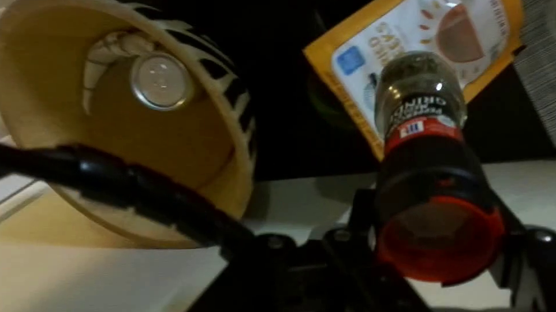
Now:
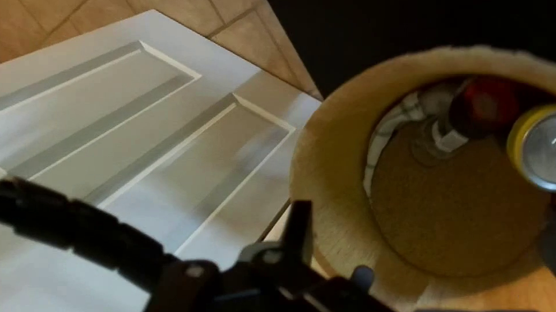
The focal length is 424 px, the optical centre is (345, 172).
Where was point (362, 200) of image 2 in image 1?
[82, 117]
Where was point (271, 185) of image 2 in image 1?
hidden
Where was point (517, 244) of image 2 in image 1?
[206, 172]
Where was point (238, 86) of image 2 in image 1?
hidden
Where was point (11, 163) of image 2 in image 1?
out of view
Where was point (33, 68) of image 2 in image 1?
out of view
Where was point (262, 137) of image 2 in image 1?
hidden
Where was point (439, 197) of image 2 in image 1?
[146, 125]
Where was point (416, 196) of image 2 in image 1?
[128, 121]
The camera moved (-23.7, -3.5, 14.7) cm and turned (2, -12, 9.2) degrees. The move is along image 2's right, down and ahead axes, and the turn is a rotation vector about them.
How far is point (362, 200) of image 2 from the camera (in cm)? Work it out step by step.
In image 1: (82, 117)
Lens distortion: small
Without the rotation = (82, 117) rotated by (-2, 12, -9.2) degrees = (189, 168)
Disparity in x = 189 - 362 = -173 px
Pixels from centre = 189 - 345 = -156 px
Depth = (focal length · move right - pixels from centre · move ahead) / disparity = (424 · (-23.7) - (-156) · 14.7) / (-173) = (-10048.8 - (-2293.2)) / (-173) = -7755.6 / (-173) = 44.8 cm
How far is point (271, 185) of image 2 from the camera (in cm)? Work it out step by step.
In image 1: hidden, so can't triangulate
Depth ≈ 96.7 cm
